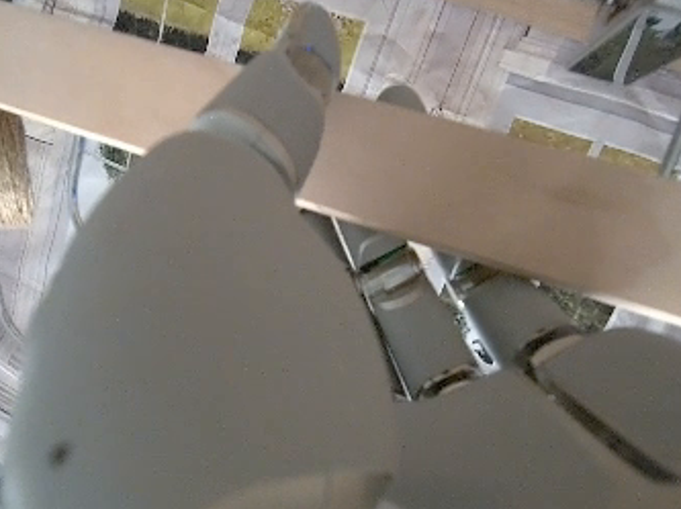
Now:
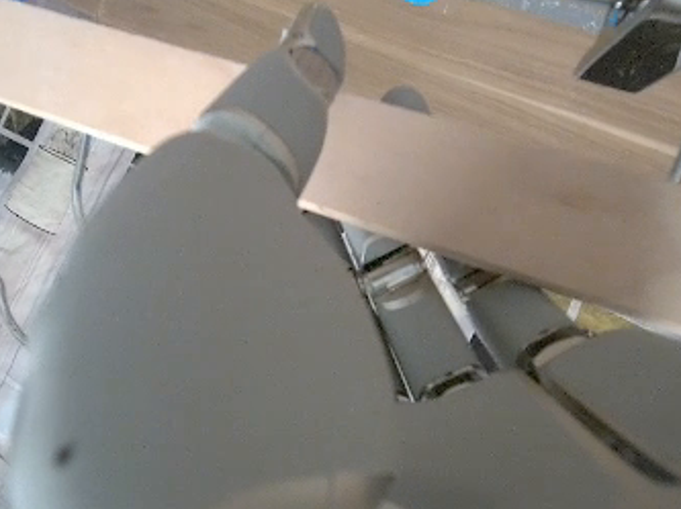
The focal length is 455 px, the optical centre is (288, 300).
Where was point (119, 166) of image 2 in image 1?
hidden
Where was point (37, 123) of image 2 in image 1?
hidden
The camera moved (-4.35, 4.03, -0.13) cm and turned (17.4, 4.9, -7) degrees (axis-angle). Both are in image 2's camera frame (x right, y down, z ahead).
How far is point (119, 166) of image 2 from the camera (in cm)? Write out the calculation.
Match in image 1: hidden, so can't triangulate
Estimated depth ~ 69.2 cm
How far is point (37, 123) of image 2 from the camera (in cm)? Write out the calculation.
Match in image 1: hidden, so can't triangulate
Estimated depth ~ 75.3 cm
